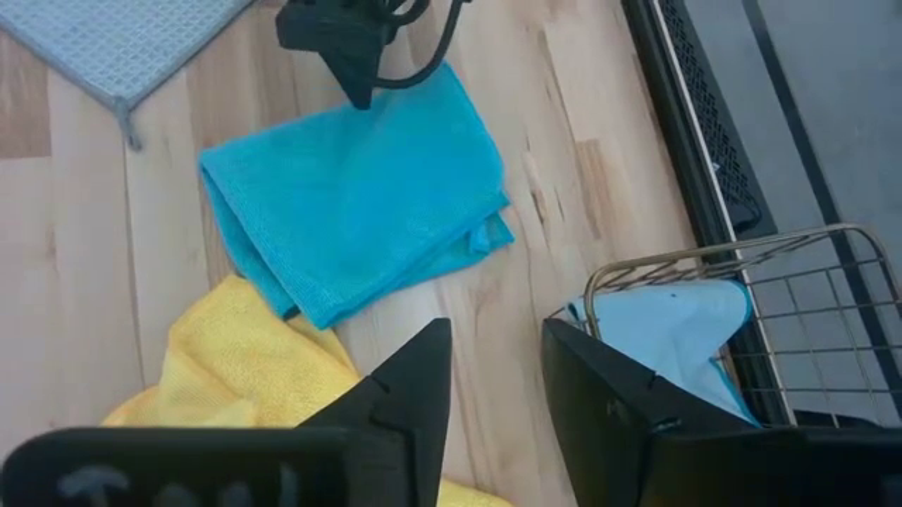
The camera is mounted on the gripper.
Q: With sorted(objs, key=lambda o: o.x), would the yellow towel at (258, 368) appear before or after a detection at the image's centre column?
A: Before
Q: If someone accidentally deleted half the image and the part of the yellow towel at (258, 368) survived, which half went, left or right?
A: Right
